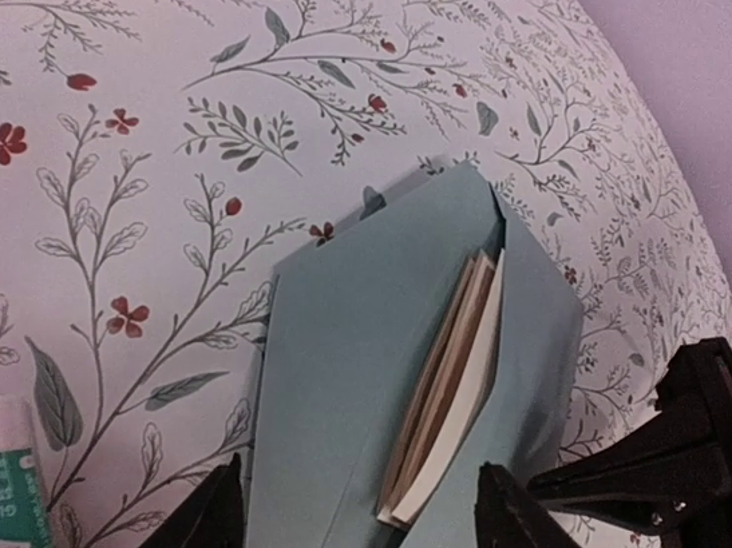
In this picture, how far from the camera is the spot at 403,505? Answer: Approx. 0.143 m
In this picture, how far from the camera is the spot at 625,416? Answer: Approx. 0.262 m
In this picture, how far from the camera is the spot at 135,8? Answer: Approx. 0.166 m
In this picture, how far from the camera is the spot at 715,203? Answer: Approx. 0.553 m
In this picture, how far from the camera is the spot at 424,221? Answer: Approx. 0.204 m
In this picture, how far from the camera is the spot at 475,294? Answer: Approx. 0.199 m
